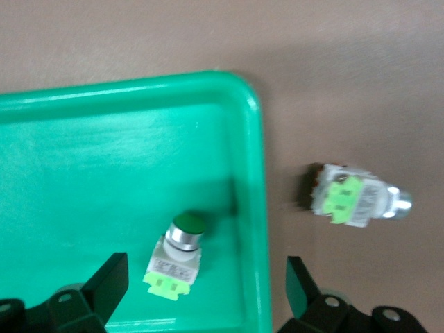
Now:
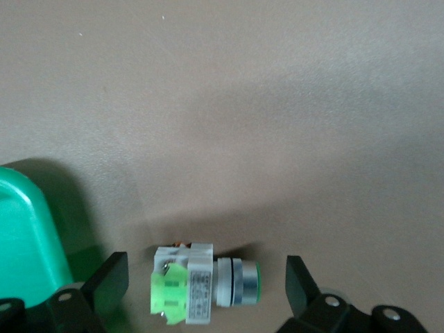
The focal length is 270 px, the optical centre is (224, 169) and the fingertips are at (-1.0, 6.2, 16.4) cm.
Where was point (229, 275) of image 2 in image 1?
[387, 195]
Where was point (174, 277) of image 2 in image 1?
[350, 187]
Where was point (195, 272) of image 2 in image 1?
[369, 186]
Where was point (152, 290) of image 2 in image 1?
[328, 195]
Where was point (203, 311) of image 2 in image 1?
[362, 217]
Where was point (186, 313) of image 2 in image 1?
[349, 216]
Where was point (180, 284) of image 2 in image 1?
[352, 194]
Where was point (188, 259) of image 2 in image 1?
[360, 176]
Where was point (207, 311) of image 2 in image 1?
[366, 217]
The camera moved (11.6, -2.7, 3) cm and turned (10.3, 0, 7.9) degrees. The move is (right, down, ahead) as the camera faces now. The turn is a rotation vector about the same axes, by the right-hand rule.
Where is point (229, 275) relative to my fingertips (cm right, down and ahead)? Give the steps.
In image 1: (387, 195)
Lens distortion: small
Corrected for the turn = (387, 195) rotated by (-10.3, 0, -7.9) degrees = (397, 222)
Parallax in x = 397 − 229 = 168 px
Pixels from centre = 397 − 224 = 173 px
Depth = (focal length × move right − pixels from centre × move ahead) / parallax = (270 × 11.6 − 173 × 3) / 168 = (3132 − 519) / 168 = 2613 / 168 = 15.6 cm
Right of the camera = (x − centre x) × depth / focal length = (229 − 224) × 15.6 / 270 = 0.3 cm
Down from the camera = (y − centre y) × depth / focal length = (275 − 169) × 15.6 / 270 = 6.1 cm
Offset = (right, down, depth) − fingertips = (0.3, 6.1, 15.6) − (-1.0, 6.2, 16.4) = (1.3, -0.1, -0.8) cm
Between the fingers? yes
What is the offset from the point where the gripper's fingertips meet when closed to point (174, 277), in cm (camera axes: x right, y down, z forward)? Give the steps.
In image 1: (350, 187)
Lens distortion: small
Corrected for the turn = (350, 187) rotated by (-10.3, 0, -7.9) degrees = (358, 219)
Parallax in x = 358 − 174 = 184 px
Pixels from centre = 358 − 224 = 134 px
Depth = (focal length × move right − pixels from centre × move ahead) / parallax = (270 × 11.6 − 134 × 3) / 184 = (3132 − 402) / 184 = 2730 / 184 = 14.8 cm
Right of the camera = (x − centre x) × depth / focal length = (174 − 224) × 14.8 / 270 = -2.7 cm
Down from the camera = (y − centre y) × depth / focal length = (277 − 169) × 14.8 / 270 = 5.9 cm
Offset = (right, down, depth) − fingertips = (-2.7, 5.9, 14.8) − (-1.0, 6.2, 16.4) = (-1.7, -0.3, -1.6) cm
Between the fingers? yes
